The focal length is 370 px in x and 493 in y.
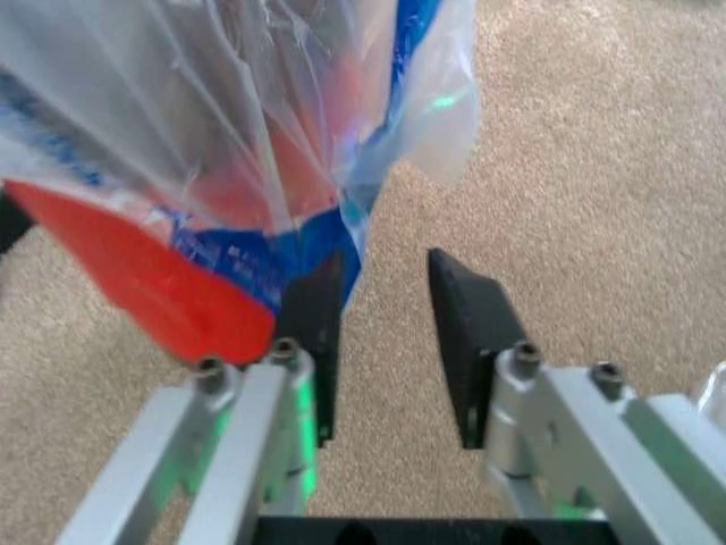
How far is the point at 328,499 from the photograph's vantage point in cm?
30.8

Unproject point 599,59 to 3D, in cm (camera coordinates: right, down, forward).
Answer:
(29.7, -20.3, 45.1)

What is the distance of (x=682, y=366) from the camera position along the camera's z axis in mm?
315

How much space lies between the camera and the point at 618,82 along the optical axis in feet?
1.425

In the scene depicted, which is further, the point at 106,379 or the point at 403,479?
the point at 106,379

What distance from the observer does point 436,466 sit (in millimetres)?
307

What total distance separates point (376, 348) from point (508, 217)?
17.5cm

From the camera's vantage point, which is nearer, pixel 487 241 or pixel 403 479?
pixel 403 479

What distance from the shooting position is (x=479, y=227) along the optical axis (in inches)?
15.17

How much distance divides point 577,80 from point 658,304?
226 mm

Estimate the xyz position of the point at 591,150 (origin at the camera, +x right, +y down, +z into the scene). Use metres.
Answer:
(0.257, -0.106, 0.404)

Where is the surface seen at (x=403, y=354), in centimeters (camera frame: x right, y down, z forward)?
(4.1, 5.4, 34.6)

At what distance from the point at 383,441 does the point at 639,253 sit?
0.283m

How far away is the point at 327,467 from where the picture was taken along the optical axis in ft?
1.042

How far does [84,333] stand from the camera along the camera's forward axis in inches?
15.91

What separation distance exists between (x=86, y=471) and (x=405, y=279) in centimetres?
33.7

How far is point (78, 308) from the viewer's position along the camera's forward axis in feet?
1.365

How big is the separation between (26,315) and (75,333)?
70mm

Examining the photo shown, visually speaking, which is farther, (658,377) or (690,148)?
(690,148)

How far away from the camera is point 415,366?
1.115ft

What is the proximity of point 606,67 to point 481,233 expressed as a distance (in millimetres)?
244
